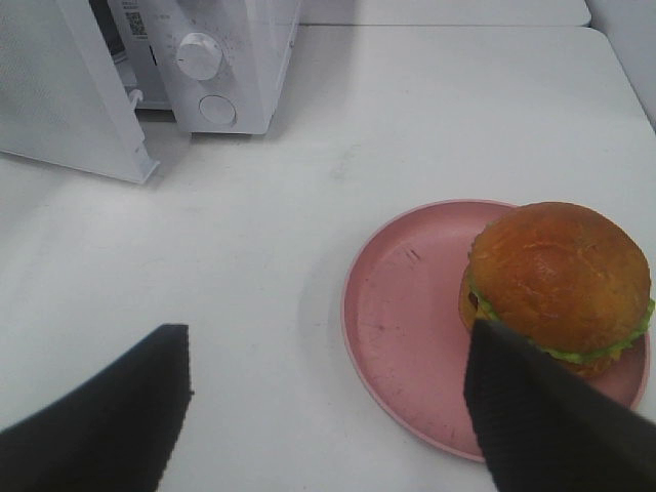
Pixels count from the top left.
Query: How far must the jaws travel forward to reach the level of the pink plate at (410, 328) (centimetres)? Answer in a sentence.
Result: Along where the gripper points, the separation between its tips and the pink plate at (410, 328) is 23.2 centimetres.
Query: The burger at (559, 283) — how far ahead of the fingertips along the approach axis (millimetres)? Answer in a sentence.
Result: To be level with the burger at (559, 283), the gripper must still advance 163 millimetres.
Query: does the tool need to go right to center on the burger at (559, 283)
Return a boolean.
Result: True
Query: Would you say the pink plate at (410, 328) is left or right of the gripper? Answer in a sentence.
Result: The pink plate at (410, 328) lies to the gripper's right.
